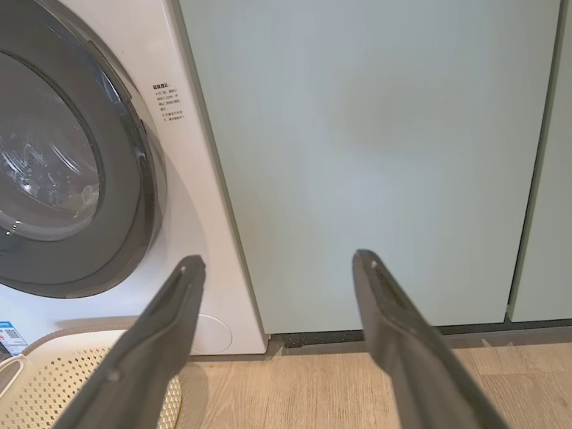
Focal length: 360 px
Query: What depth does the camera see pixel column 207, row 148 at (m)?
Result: 0.492 m.
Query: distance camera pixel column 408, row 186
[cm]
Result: 49.9 cm.
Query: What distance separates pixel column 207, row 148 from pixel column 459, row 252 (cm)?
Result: 40.2 cm.
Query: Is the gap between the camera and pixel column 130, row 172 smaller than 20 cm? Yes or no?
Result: No.
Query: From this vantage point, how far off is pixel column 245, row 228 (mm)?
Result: 552 mm.
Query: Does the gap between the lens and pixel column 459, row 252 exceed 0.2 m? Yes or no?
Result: Yes.
